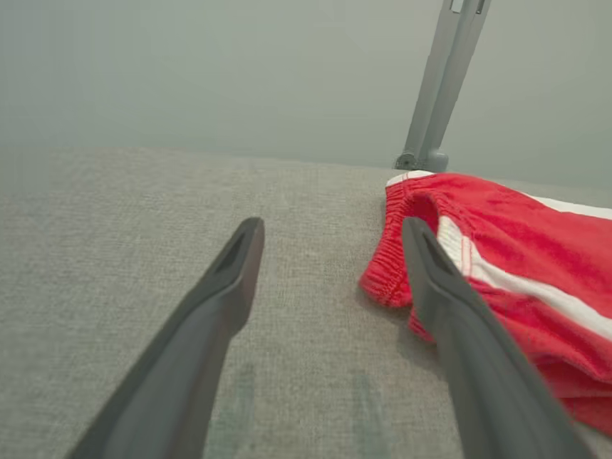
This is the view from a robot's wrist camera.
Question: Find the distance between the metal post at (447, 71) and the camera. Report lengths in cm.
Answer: About 49.3 cm from the camera.

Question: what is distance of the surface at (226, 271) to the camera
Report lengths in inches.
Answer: The depth is 3.5 in.

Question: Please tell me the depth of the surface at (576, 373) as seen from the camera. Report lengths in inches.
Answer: Maybe 5.0 in.

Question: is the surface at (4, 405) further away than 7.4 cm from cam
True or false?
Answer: True

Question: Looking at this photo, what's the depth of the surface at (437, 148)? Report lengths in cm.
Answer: I'd estimate 56.4 cm.

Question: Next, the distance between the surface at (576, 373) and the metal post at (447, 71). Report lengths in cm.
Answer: They're about 47.8 cm apart.

